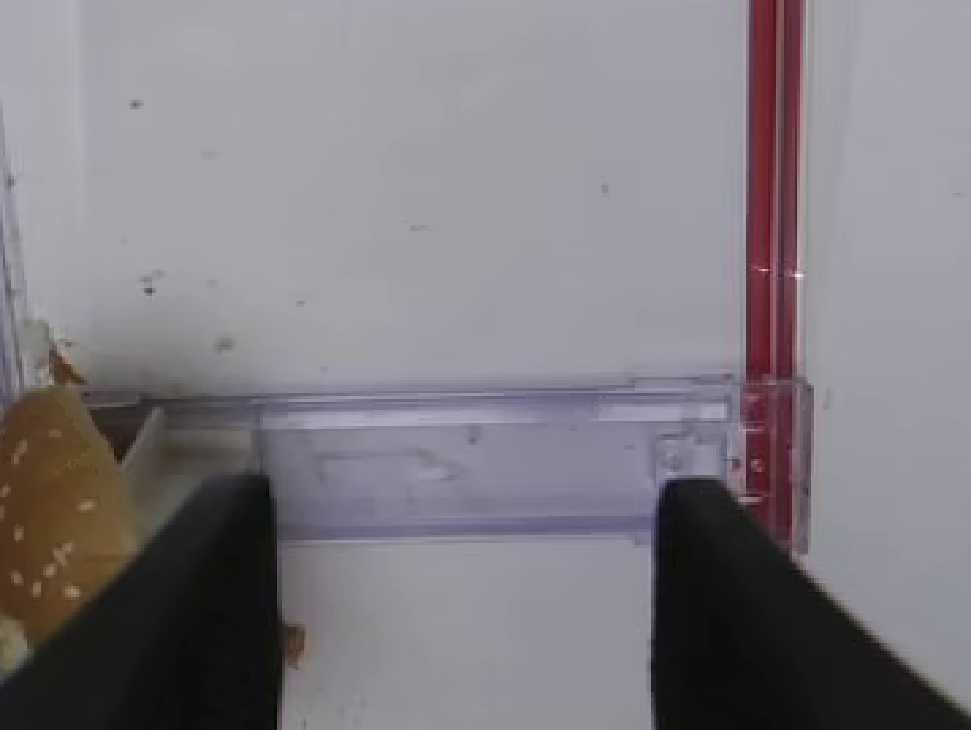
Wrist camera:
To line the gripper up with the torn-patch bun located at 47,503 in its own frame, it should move 7 cm to the left and 5 cm down.
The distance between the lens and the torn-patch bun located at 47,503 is 22 cm.
